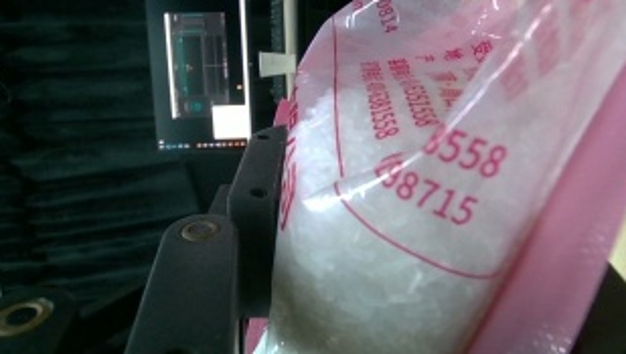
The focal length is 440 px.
Question: Give the depth of the point at (118, 207) relative to the camera. Round it.
Answer: Roughly 2.4 m from the viewpoint.

Question: Checking: how far is the point at (118, 136) from my camera right now? Round it.
Answer: Roughly 2.3 m.

Question: Is it the bag at (422, 225) or the point at (43, 17) that's closer to the camera?
Answer: The bag at (422, 225), I think.

Question: Need depth of the point at (43, 177) from the camera. Round it.
Answer: 2.3 m or so.

Question: The point at (300, 201) and the point at (13, 87): which is further from the camera?
Answer: the point at (13, 87)

Question: For the log: distance between the point at (118, 136) and the point at (331, 330)? Round it.
Answer: ~2.5 m

Question: Has the point at (331, 330) got more than 0.058 m of space between it and the camera? True or false?
Answer: True

